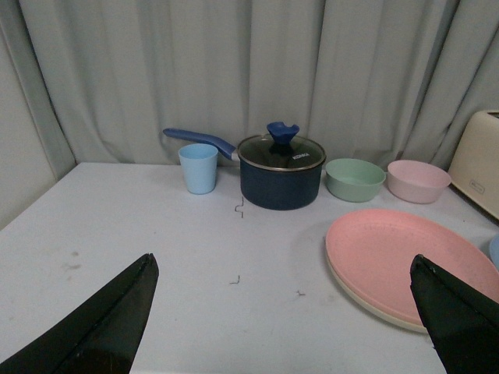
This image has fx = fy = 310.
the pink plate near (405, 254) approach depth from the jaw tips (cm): 28.5
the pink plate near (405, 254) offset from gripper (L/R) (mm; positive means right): 230
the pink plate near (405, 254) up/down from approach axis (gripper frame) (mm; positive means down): 251
